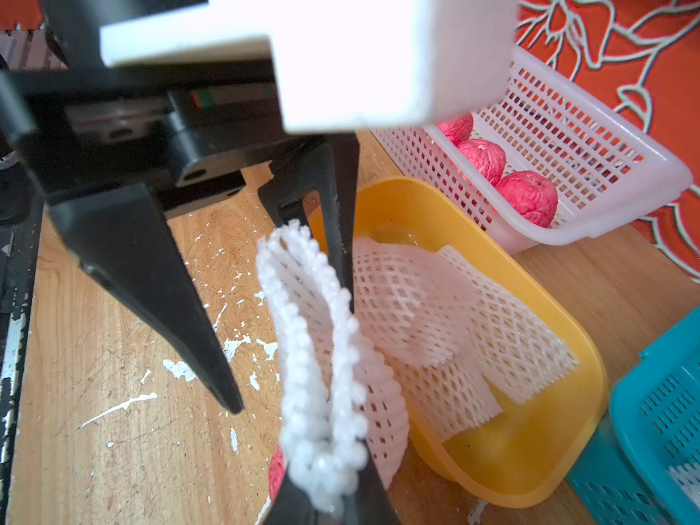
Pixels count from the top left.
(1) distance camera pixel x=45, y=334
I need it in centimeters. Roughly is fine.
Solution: The camera is 23 cm from pixel x=45, y=334.
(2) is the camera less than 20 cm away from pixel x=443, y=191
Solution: No
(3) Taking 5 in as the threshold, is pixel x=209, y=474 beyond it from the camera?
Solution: Yes
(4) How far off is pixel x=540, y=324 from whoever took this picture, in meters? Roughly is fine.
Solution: It's roughly 0.26 m from the lens.
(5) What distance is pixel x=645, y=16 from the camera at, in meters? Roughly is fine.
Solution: About 0.42 m from the camera.
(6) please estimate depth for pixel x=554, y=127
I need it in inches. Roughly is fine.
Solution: About 17 in from the camera.
